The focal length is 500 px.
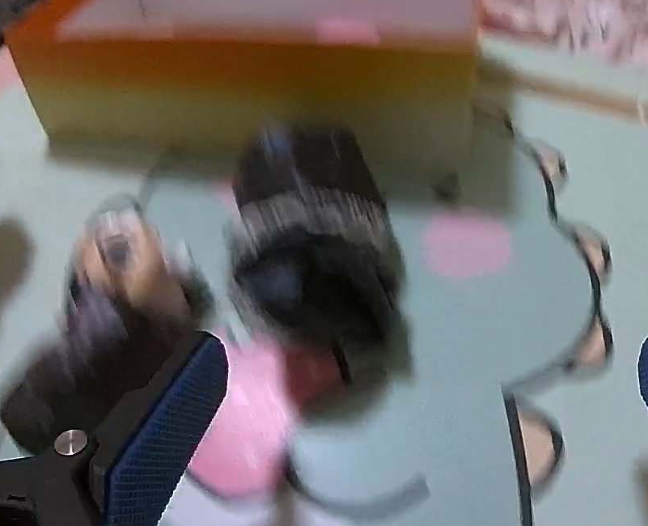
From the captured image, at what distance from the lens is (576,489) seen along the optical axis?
12.8 centimetres

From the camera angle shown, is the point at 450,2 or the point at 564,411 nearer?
the point at 564,411

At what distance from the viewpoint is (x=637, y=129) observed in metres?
0.22

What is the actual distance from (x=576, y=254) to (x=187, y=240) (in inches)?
6.28

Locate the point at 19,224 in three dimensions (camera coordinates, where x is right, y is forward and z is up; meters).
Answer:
(-0.163, 0.229, 0.013)

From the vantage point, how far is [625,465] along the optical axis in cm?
12.8

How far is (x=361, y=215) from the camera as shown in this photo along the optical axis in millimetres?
152

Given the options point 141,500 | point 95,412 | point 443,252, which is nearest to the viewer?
point 141,500

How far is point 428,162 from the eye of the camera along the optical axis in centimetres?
20.5

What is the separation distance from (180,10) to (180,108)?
0.13m

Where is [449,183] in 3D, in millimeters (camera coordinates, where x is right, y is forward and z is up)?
(54, 211, 34)

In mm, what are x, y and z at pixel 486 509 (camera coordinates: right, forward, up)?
(43, 130, -74)

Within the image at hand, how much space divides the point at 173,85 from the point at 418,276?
0.13 m

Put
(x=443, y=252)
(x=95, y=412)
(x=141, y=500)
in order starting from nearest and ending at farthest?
(x=141, y=500) < (x=95, y=412) < (x=443, y=252)

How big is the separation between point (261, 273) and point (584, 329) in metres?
0.11

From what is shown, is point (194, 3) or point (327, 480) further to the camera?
point (194, 3)

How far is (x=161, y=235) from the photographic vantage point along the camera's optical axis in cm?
21.3

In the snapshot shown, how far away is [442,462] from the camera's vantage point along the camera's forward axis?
5.55 inches

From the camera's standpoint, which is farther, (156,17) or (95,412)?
(156,17)

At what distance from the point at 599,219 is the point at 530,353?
0.241 feet

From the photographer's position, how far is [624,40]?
19.05 inches

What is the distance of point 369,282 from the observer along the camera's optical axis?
0.496 feet

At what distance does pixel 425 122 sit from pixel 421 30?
0.394ft
